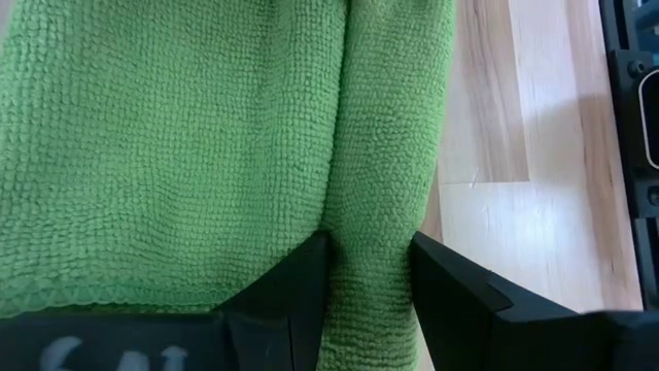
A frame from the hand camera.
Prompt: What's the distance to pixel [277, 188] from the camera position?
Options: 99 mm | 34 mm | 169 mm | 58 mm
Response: 99 mm

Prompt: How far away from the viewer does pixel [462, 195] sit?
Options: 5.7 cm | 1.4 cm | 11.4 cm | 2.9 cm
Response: 11.4 cm

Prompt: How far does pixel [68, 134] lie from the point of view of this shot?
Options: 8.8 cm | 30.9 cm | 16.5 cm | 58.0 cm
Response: 8.8 cm

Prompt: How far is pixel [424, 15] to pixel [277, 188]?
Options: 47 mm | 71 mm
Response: 71 mm

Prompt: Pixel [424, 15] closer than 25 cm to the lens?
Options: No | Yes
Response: Yes

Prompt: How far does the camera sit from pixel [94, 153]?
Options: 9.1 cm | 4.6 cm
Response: 9.1 cm

